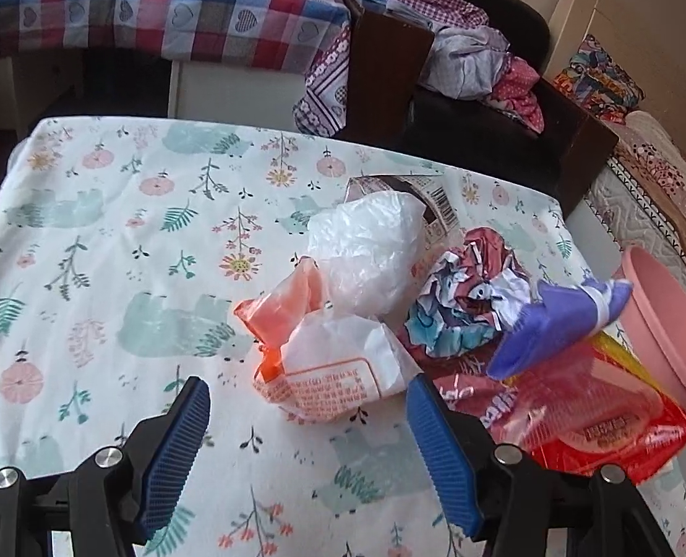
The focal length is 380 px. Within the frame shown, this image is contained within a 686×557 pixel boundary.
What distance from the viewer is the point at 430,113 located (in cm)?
89.1

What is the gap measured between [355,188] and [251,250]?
7.2 centimetres

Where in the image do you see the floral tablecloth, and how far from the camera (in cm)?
(80, 262), 16.9 cm

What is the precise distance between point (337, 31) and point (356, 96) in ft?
0.56

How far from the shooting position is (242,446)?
0.14m

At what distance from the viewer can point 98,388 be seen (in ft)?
0.44

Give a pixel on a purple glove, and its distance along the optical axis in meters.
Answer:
[556,324], 0.134 meters

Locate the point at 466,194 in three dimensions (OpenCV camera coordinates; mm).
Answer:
(116, -78, 338)

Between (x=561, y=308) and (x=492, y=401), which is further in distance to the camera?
(x=492, y=401)

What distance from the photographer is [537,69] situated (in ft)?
4.19

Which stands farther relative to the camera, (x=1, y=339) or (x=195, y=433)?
(x=1, y=339)

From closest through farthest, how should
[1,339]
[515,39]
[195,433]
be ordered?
1. [195,433]
2. [1,339]
3. [515,39]

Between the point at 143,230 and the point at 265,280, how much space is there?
0.08 metres

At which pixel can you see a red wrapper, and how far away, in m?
(605, 423), 0.137 m

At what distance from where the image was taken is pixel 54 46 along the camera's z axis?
0.62 m

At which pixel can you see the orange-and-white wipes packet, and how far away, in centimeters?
(333, 367), 14.0 centimeters

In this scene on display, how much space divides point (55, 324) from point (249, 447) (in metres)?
0.11

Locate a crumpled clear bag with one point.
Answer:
[364,250]

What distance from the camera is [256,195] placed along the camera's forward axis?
0.25 metres

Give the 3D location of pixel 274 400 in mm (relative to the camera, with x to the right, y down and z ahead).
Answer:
(-27, 49, 144)

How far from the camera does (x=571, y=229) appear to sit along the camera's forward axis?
3.911 ft

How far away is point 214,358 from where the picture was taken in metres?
0.17
